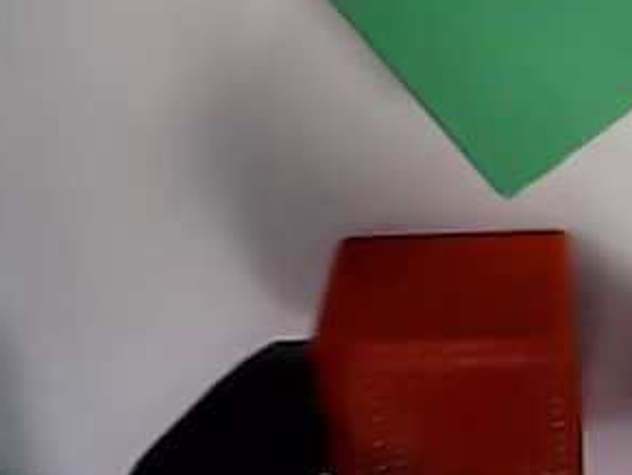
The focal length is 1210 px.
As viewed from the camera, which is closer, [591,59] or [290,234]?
[591,59]

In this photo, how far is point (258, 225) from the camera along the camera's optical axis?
4.33 inches

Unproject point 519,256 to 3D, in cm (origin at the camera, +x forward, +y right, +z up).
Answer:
(10.0, 1.7, -0.2)

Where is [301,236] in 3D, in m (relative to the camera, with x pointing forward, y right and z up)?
(0.109, -0.001, 0.000)

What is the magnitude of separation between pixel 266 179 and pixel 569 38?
39mm

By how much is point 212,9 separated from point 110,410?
0.146 ft

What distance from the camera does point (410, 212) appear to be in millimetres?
106

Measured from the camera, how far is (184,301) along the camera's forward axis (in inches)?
4.53

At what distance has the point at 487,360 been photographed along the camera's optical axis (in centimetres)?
9.0

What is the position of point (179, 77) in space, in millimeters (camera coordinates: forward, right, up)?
(106, -12, 14)

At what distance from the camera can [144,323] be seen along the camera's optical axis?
0.117 metres

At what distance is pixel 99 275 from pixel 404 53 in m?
0.049

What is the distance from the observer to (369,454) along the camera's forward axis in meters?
0.094

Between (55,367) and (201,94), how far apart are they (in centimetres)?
3.5

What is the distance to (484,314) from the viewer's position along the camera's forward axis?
94mm

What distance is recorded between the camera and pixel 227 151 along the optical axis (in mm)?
108

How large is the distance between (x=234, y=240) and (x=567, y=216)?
0.101 feet

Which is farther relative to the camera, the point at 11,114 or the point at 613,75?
the point at 11,114

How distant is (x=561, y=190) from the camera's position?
0.335 feet
